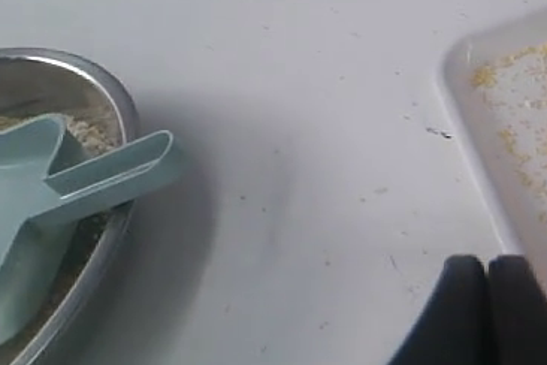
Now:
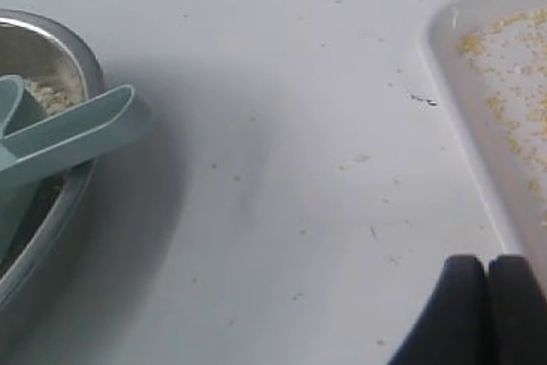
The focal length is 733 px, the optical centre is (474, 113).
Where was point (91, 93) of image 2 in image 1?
[128, 130]
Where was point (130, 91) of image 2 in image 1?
[168, 137]
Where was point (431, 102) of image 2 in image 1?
[446, 135]
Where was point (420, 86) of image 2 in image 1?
[435, 119]
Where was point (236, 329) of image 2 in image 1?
[268, 357]
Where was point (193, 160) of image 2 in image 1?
[222, 192]
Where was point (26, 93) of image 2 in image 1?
[67, 133]
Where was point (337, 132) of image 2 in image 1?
[357, 165]
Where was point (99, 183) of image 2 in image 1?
[134, 214]
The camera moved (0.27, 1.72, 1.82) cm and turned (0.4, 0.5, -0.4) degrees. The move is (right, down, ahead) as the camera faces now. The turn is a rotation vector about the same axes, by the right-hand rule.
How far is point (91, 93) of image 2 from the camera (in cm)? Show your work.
Match in image 1: (128, 130)
Lens distortion: small
Without the rotation = (128, 130) rotated by (-0.4, -0.5, 0.4) degrees = (120, 133)
Disparity in y = 133 - 93 = 40 px
Pixels from centre = 133 - 113 = 20 px
Depth = (focal length · move down - pixels from centre · move ahead) / disparity = (733 · 1.72 - 20 · 1.82) / 40 = (1260.76 - 36.4) / 40 = 1224.36 / 40 = 30.6 cm
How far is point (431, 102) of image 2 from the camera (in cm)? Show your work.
Match in image 1: (446, 135)
Lens distortion: small
Without the rotation = (446, 135) rotated by (-0.4, -0.5, 0.4) degrees = (439, 140)
Disparity in y = 140 - 102 = 38 px
Pixels from centre = 140 - 113 = 27 px
Depth = (focal length · move down - pixels from centre · move ahead) / disparity = (733 · 1.72 - 27 · 1.82) / 38 = (1260.76 - 49.14) / 38 = 1211.62 / 38 = 31.9 cm
